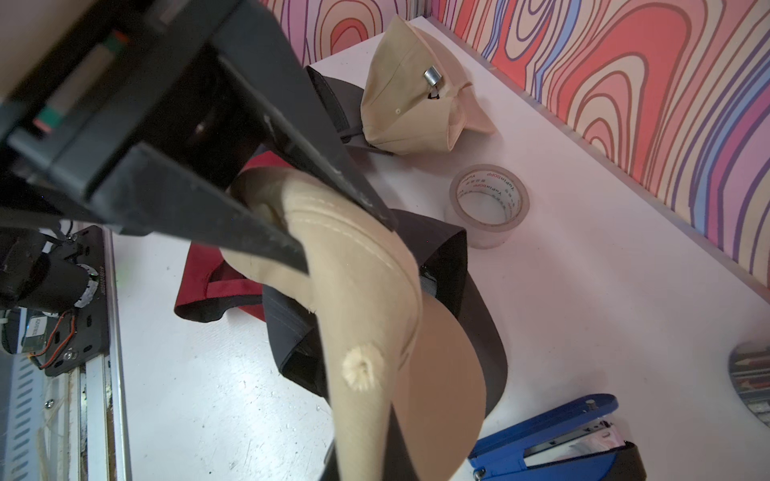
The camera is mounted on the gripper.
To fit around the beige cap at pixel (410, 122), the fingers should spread 19 centimetres.
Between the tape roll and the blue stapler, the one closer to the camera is the blue stapler.
